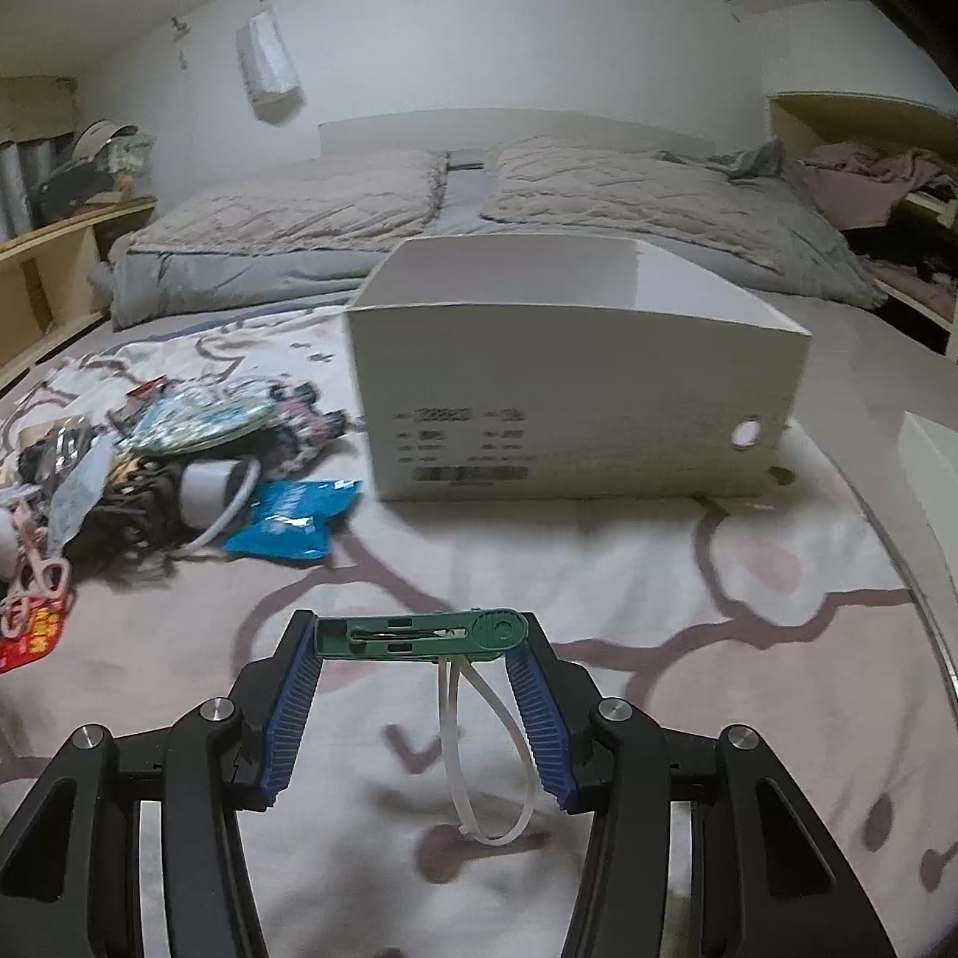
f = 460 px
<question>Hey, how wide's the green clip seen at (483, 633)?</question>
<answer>11 millimetres</answer>
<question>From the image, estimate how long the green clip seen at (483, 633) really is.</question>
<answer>52 millimetres</answer>
